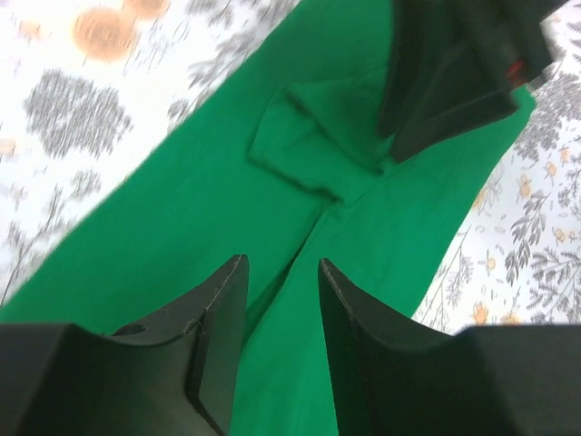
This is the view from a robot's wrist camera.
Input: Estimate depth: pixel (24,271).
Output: 0.208 m
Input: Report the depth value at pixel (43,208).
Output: 0.215 m
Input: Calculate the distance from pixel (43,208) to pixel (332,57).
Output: 0.236 m
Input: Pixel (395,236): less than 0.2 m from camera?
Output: No
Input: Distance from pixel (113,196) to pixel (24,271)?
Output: 0.066 m
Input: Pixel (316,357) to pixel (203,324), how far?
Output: 0.194 m
